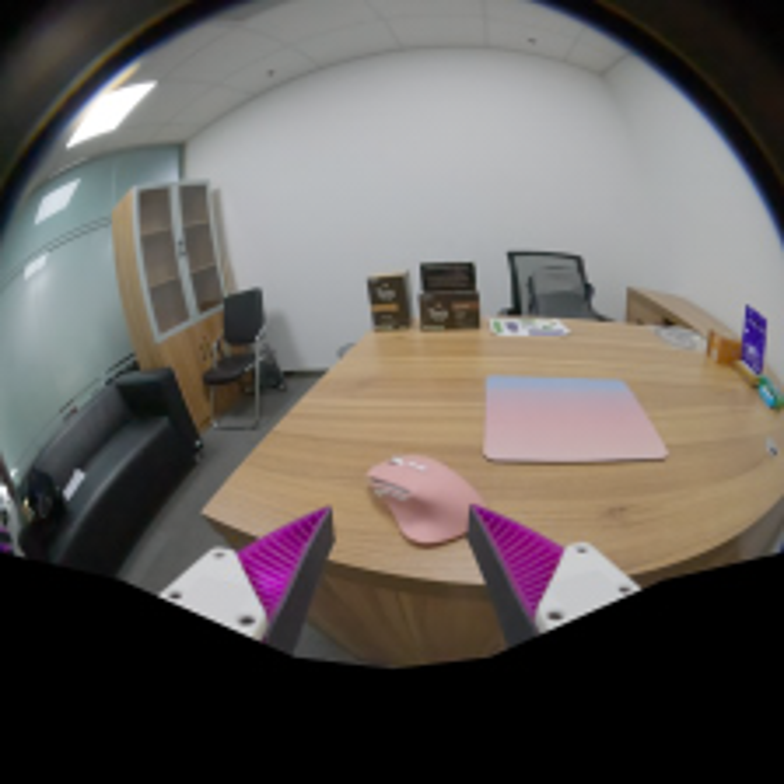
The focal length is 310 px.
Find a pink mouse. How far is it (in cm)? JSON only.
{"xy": [428, 502], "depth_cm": 25.3}
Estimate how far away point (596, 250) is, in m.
1.49
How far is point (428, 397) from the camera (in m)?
0.47
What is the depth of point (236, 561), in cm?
8.6
